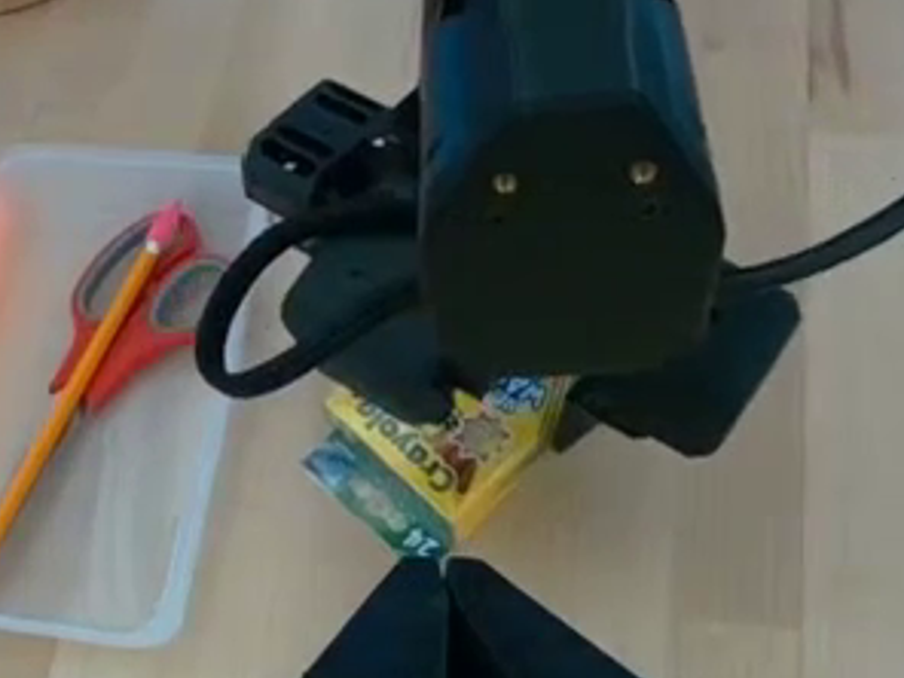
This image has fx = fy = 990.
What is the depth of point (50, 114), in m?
0.510
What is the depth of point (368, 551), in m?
0.395
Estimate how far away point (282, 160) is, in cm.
33.5
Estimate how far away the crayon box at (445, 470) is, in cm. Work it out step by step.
Real size ≈ 8.4 cm
Endpoints: (317, 479), (530, 465)
Size in the image = sqrt((530 - 317)^2 + (479 - 465)^2) = 213 px
Distance from the camera = focal length * real size / size in the image = 990 * 8.4 / 213 = 39.0 cm
